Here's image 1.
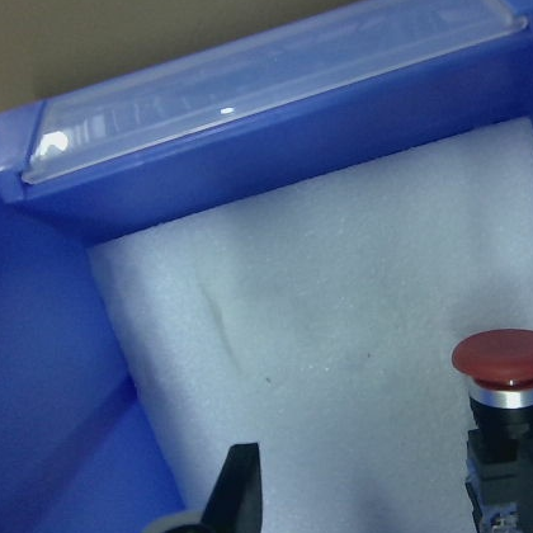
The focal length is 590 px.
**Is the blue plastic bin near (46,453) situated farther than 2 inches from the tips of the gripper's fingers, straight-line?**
Yes.

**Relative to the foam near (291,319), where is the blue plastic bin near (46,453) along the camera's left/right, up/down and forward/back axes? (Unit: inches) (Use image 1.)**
Left by 2.6 inches, then down by 1.3 inches, then back by 2.3 inches.

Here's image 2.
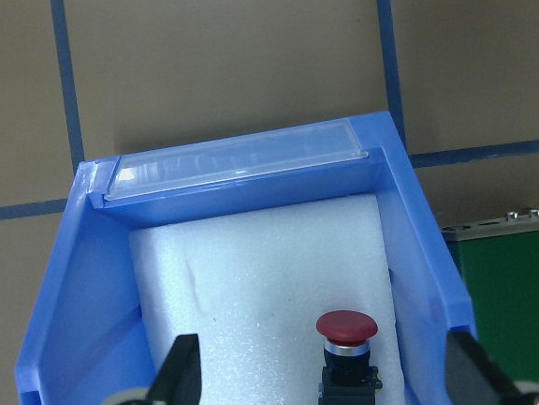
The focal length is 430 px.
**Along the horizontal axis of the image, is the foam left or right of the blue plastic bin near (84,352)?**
Right.

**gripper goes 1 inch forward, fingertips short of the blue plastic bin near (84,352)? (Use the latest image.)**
Yes.

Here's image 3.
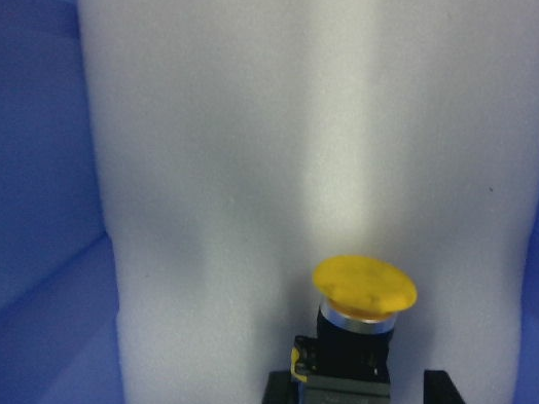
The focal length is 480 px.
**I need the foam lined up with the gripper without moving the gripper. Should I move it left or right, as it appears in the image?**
Right.

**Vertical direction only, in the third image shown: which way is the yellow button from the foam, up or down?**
Down.

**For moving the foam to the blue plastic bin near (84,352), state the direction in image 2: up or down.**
Down.

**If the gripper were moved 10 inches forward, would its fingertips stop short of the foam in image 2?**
No.

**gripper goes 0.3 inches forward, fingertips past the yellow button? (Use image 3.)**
No.

